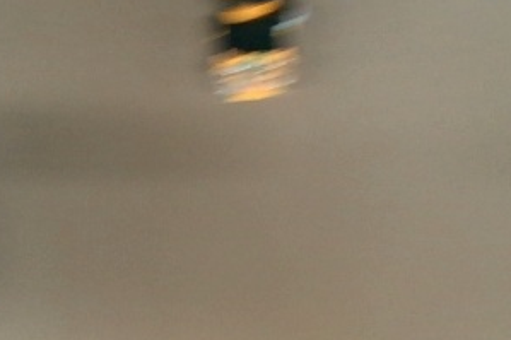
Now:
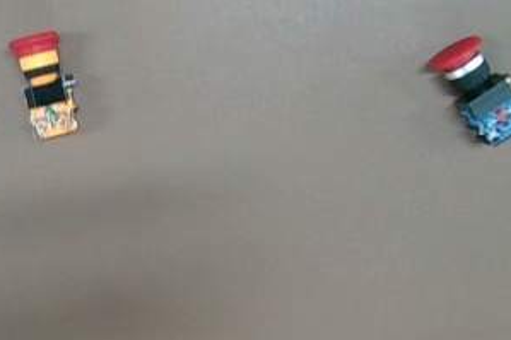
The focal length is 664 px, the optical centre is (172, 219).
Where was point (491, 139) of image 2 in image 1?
out of view
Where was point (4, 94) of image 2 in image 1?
[179, 14]
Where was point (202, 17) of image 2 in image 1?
out of view
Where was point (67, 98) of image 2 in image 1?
[287, 44]
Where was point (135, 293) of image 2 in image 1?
[312, 298]
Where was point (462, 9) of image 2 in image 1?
out of view
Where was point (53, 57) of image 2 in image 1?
out of view
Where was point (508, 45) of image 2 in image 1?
out of view
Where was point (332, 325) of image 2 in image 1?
out of view
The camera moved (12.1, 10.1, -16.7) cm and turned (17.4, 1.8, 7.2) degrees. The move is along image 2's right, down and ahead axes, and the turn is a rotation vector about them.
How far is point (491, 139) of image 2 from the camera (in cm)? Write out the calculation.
In image 1: out of view, so can't triangulate
Estimated depth ≈ 49.2 cm
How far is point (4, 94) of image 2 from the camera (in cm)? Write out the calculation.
In image 1: (179, 14)
Lens distortion: small
Without the rotation = (179, 14) rotated by (-17.4, -1.8, -7.2) degrees = (146, 223)
Shift in x = 146 - 4 = 142 px
Pixels from centre = 146 - 172 = -26 px
Depth = (focal length · move right - pixels from centre · move ahead) / shift = (664 · 12.1 - (-26) · (-16.7)) / 142 = (8034.4 - 434.2) / 142 = 7600.2 / 142 = 53.5 cm
